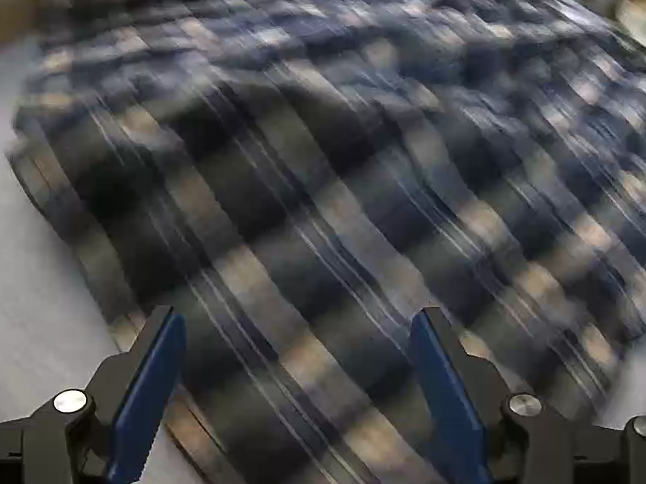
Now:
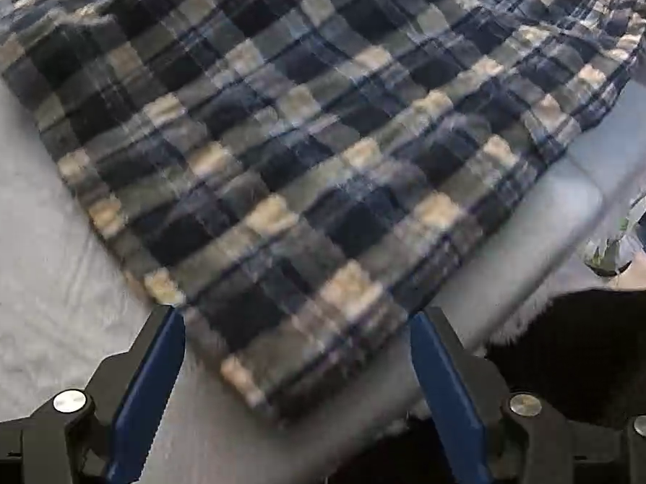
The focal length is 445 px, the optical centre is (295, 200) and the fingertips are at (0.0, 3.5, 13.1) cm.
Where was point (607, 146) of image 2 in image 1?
out of view
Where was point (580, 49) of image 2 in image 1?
out of view
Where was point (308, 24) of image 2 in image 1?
[408, 161]
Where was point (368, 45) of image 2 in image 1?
[472, 196]
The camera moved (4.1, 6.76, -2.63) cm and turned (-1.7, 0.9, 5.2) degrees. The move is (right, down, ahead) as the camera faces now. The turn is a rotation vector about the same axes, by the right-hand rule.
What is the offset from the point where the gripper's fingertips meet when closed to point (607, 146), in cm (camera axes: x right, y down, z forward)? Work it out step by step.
Same point in image 1: out of view, so can't triangulate
Estimated depth: about 20.9 cm
Right of the camera: about 18.0 cm
Down from the camera: about -3.1 cm
From the fingertips = (right, down, depth) - fingertips = (18.0, -3.1, 20.9) - (0.0, 3.5, 13.1) = (18.0, -6.6, 7.8) cm
Is that point where the fingertips would close? no
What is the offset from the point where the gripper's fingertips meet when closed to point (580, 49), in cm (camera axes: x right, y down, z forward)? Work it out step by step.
Same point in image 1: out of view, so can't triangulate
Estimated depth: about 23.0 cm
Right of the camera: about 18.3 cm
Down from the camera: about -9.7 cm
From the fingertips = (right, down, depth) - fingertips = (18.3, -9.7, 23.0) - (0.0, 3.5, 13.1) = (18.3, -13.2, 9.9) cm
Is that point where the fingertips would close? no
